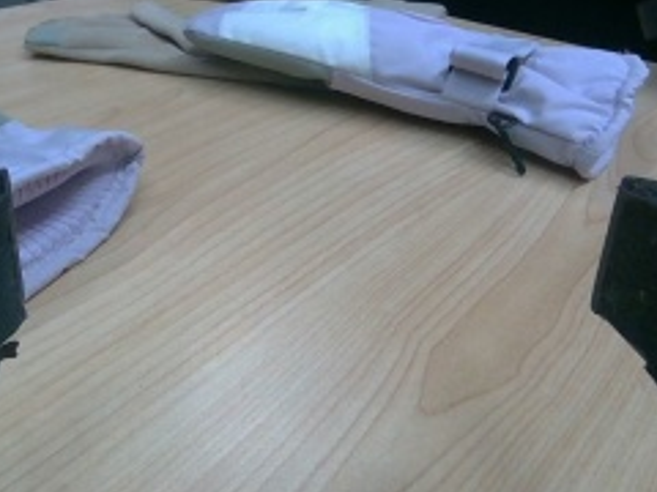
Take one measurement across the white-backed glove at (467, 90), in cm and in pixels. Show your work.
Physical size ≈ 22.6 cm
Edges: (191, 38), (629, 122)
Size in pixels = √((629 - 191)² + (122 - 38)²) = 446 px
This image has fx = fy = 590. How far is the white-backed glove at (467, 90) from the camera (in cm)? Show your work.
Depth = focal length × physical size / size in pixels = 590 × 22.6 / 446 = 29.9 cm
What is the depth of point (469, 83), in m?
0.28
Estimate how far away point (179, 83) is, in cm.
36.2
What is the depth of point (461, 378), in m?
0.17
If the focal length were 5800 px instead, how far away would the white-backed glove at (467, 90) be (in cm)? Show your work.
Depth = focal length × physical size / size in pixels = 5800 × 22.6 / 446 = 293.9 cm
